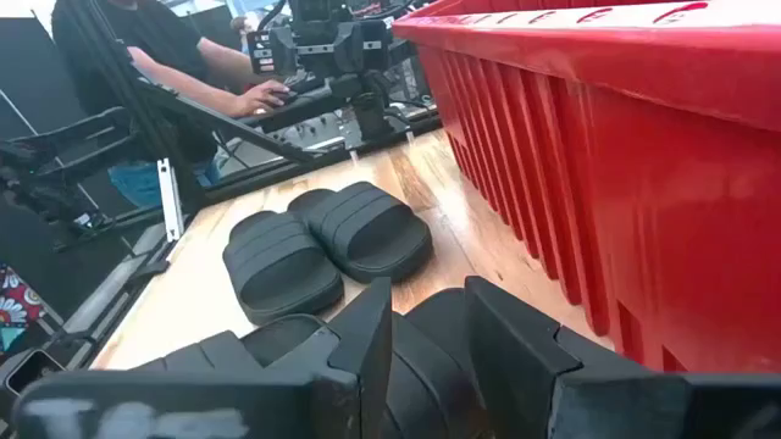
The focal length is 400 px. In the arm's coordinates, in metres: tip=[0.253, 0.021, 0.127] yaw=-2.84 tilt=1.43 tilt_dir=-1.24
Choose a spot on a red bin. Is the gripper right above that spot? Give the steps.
Red bin: at (608, 101)
Going straight down, the gripper lands: below the image
Gap right in the image ≈ 0.073 m
Gap up in the image ≈ 0.054 m
Image right, in the arm's axes = (cos(yaw), sin(yaw)) = (cos(-2.84), sin(-2.84)) = (-0.955, -0.297)
Image up, in the arm's axes = (-sin(yaw), cos(yaw)) = (0.297, -0.955)
Move = gap right · image right + gap up · image up = 0.073 · (-0.955, -0.297) + 0.054 · (0.297, -0.955) = (-0.054, -0.073) m
Goal = tip + move = (0.253, 0.021) + (-0.054, -0.073) = (0.199, -0.052) m
Distance to move = √((-0.054)² + (-0.073)²) = 0.091 m
Lined up (within 0.02 m)? 0.091 ≥ 0.02, so no
